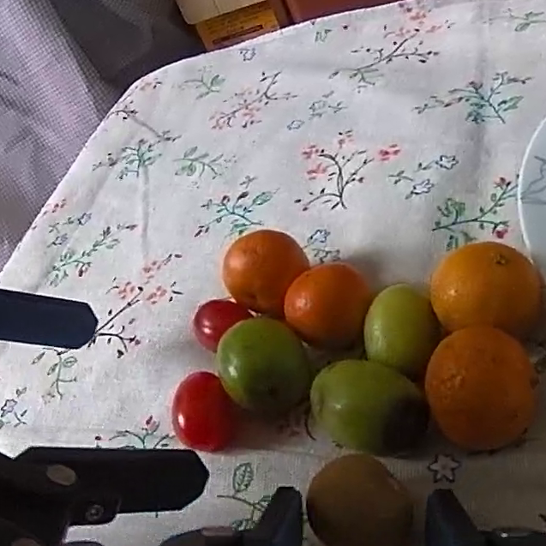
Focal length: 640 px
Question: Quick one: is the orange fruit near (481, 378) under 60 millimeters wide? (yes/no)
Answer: Yes.

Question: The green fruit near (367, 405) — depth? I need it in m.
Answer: 0.175

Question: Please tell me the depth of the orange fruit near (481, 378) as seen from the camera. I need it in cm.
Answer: 16.4

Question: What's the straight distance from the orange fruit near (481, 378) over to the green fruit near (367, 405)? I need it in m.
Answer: 0.032

